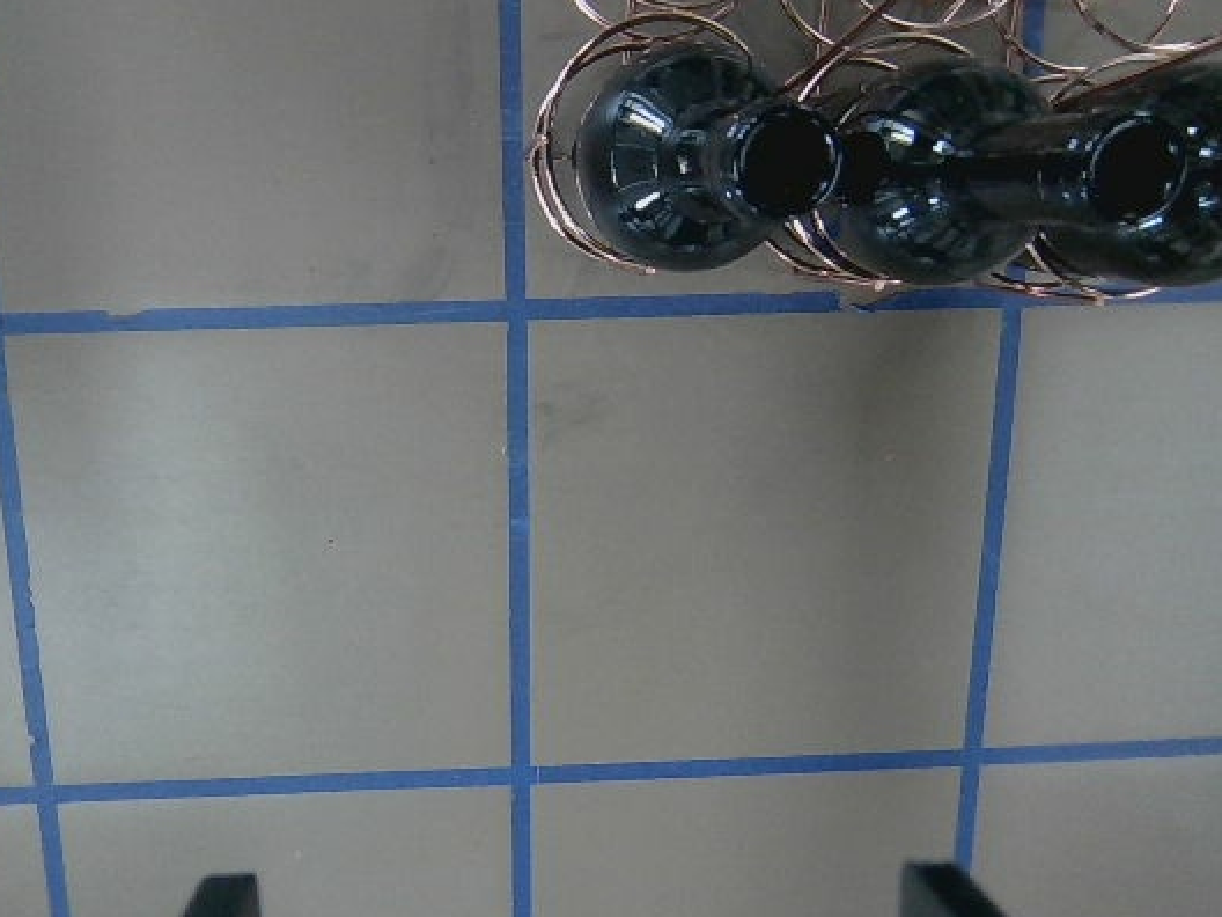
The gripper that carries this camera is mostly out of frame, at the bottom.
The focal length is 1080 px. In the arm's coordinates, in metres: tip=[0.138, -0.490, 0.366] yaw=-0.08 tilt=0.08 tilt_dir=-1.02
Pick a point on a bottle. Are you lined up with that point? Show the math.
Bottle: at (697, 160)
Spot straight below the gripper: (490, 497)
Error right in the image ≈ 0.056 m
Error up in the image ≈ 0.127 m
Image right, in the arm's axes = (cos(yaw), sin(yaw)) = (cos(-0.08), sin(-0.08)) = (0.997, -0.080)
Image up, in the arm's axes = (-sin(yaw), cos(yaw)) = (0.080, 0.997)
Move = error right * image right + error up * image up = 0.056 * (0.997, -0.080) + 0.127 * (0.080, 0.997) = (0.066, 0.122) m
Target = tip + move = (0.138, -0.490) + (0.066, 0.122) = (0.204, -0.368) m
Distance to move = sqrt(0.066^2 + 0.122^2) = 0.139 m
Lined up (within 0.02 m)? 0.139 >= 0.02, so no
